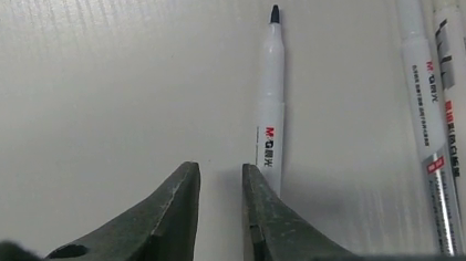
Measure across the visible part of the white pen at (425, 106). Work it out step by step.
Real size ≈ 1.0 cm
Edges: (411, 109), (439, 104)
Size in the image = √((439 - 411)² + (109 - 104)²) = 28 px
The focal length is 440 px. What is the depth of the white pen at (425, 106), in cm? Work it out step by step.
Distance = focal length × real size / size in the image = 440 × 1.0 / 28 = 15.7 cm
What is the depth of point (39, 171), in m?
0.177
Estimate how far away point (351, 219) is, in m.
0.173
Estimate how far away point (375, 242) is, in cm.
17.4
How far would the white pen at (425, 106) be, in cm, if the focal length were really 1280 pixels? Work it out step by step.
Distance = focal length × real size / size in the image = 1280 × 1.0 / 28 = 45.7 cm
